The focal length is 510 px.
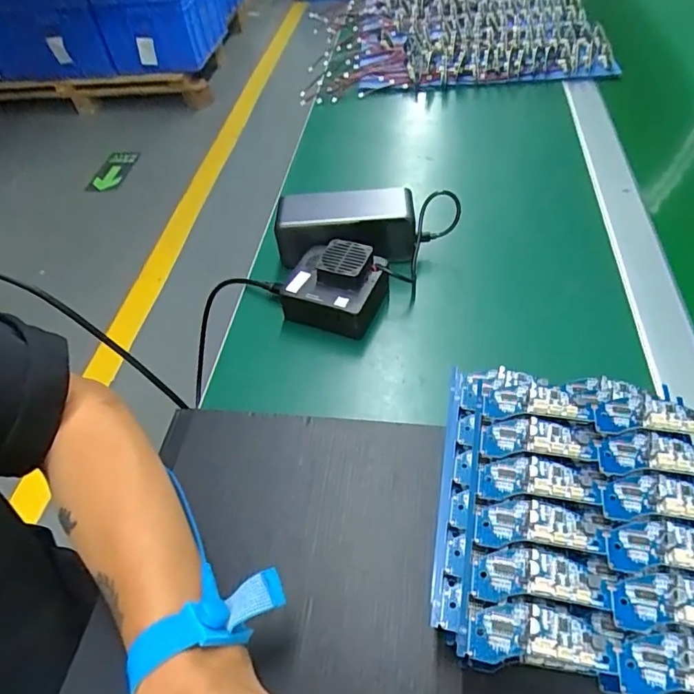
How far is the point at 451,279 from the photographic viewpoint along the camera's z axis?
0.500 meters

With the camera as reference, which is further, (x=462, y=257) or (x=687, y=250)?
(x=687, y=250)

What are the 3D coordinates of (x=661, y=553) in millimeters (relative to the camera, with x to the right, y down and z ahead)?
(156, 102, 250)

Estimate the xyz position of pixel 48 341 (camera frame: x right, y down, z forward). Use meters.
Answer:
(-0.193, -0.003, 0.328)

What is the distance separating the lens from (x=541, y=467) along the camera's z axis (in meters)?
0.284

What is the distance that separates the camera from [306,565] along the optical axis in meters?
0.311

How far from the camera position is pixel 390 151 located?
0.662m

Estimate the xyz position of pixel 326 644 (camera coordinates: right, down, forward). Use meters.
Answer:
(-0.011, 0.168, 0.286)

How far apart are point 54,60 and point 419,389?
248.7 centimetres

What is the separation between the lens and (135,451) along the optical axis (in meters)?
0.319

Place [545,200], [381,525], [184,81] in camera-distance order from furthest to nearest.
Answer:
[184,81] → [545,200] → [381,525]

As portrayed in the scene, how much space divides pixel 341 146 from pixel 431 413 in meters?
0.470

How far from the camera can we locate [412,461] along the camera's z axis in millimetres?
356

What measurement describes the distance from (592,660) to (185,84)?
241.0 centimetres

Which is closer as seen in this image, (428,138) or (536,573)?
(536,573)

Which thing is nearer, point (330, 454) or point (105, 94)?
point (330, 454)

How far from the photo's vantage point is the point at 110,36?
2.191m

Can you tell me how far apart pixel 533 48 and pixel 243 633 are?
0.783 m

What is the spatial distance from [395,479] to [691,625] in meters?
0.176

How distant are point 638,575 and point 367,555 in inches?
5.78

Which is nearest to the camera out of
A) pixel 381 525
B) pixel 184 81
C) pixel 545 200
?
pixel 381 525

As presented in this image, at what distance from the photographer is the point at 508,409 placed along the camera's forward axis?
31.4cm

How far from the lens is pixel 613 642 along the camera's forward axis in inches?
9.04
